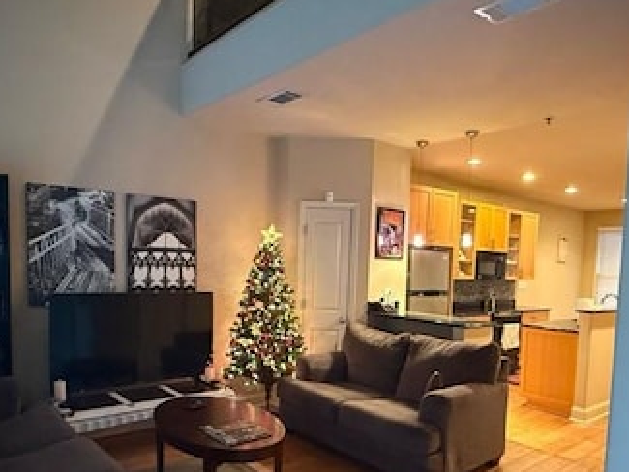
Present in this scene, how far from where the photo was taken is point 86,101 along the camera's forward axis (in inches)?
165

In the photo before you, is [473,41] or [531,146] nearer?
[473,41]

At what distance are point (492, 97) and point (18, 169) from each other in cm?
339

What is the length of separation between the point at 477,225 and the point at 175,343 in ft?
14.4

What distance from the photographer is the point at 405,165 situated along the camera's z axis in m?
5.24

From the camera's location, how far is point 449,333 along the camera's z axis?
454 cm

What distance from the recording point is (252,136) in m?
5.02

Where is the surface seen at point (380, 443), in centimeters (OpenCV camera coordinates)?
(43, 135, 308)

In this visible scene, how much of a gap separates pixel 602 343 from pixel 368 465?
2.71 meters

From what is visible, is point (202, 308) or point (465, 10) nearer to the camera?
point (465, 10)

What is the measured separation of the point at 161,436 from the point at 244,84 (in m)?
2.41

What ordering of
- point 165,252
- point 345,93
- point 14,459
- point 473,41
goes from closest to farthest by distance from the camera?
point 14,459 → point 473,41 → point 345,93 → point 165,252

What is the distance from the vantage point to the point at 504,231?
7.23 metres

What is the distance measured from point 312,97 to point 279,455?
2488 millimetres

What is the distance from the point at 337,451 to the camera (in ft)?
11.5

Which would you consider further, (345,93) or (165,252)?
(165,252)

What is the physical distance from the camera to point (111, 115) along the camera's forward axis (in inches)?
168

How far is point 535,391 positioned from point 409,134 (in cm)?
285

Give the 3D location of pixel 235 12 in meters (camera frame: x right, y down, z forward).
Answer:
(-0.59, -1.70, 4.26)

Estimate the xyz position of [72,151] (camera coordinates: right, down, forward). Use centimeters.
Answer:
(-182, -60, 410)

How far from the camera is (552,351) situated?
4700 millimetres

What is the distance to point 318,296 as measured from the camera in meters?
4.93

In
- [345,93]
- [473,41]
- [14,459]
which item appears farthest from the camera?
[345,93]
